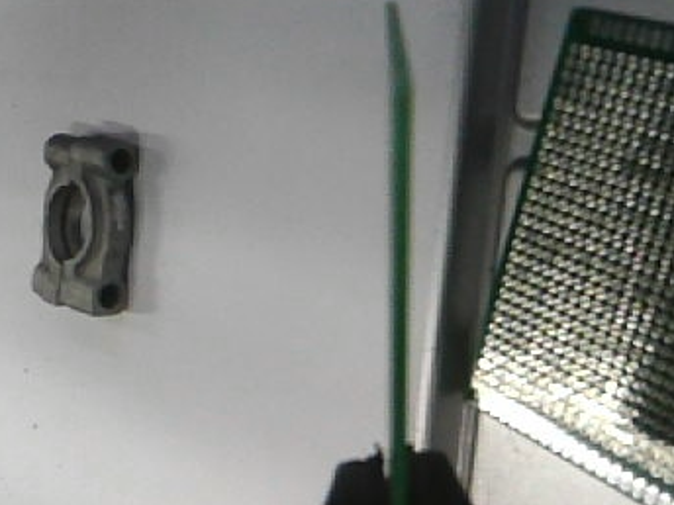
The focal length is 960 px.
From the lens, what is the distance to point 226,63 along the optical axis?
0.260 m

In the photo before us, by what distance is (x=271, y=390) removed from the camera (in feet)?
0.814

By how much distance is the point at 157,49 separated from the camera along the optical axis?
28.4cm

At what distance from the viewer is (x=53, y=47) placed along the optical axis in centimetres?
32.9

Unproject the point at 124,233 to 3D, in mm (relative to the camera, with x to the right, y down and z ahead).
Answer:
(-63, -5, 291)

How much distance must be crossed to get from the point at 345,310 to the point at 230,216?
0.050 meters

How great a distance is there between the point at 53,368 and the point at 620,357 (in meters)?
0.221

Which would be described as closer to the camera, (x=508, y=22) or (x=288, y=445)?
(x=508, y=22)

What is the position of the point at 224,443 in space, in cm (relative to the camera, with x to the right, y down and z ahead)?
(-3.1, 5.2, 26.3)

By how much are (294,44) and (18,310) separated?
0.168 m

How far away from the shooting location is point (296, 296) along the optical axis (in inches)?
9.48

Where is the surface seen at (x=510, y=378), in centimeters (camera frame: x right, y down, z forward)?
(3.4, 2.5, 18.8)

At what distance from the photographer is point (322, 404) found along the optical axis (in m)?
0.234

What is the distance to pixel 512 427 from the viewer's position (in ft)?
0.617

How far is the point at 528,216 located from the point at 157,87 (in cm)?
14.0

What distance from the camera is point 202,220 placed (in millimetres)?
269

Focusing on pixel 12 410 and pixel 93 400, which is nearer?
pixel 93 400

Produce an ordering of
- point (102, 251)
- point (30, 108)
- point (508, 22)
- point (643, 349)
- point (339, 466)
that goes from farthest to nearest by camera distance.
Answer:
point (30, 108) > point (102, 251) > point (508, 22) > point (643, 349) > point (339, 466)

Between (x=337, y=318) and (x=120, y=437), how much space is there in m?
0.107

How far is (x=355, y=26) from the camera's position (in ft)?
0.736

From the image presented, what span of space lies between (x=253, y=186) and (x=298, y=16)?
0.045m

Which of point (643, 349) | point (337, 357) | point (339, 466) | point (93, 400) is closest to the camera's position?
point (339, 466)

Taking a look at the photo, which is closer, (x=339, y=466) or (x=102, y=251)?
(x=339, y=466)
